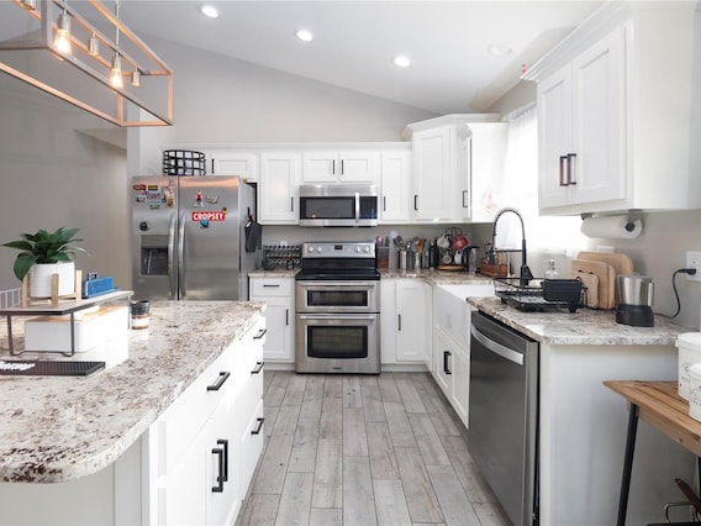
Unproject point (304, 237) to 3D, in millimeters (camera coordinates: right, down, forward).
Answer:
(-502, -276, 4450)

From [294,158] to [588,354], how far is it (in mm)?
3246

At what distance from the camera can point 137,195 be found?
3.63 metres

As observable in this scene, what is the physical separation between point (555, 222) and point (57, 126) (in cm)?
528

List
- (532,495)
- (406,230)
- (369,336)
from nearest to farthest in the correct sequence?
(532,495), (369,336), (406,230)

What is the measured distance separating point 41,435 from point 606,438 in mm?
1697

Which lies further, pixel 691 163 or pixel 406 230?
pixel 406 230

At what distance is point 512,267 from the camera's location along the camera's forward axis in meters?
3.46

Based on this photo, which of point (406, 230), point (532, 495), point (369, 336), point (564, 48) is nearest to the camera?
point (532, 495)

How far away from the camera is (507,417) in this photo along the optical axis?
1.70m

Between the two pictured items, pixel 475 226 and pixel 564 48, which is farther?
pixel 475 226

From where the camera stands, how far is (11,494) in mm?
851

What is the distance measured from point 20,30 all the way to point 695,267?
6.46 metres

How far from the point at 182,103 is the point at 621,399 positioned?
15.2 ft

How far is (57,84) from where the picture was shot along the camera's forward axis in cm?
460

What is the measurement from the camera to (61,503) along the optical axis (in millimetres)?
847

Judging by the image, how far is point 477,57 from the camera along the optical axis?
3100 mm

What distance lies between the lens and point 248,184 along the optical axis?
4.12 metres

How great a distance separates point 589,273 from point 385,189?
7.64ft

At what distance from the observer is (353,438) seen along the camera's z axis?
8.28 feet

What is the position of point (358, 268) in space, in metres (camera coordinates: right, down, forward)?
(0.08, 0.05, 4.05)

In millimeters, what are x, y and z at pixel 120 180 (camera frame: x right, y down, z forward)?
(-3032, -1083, 5415)
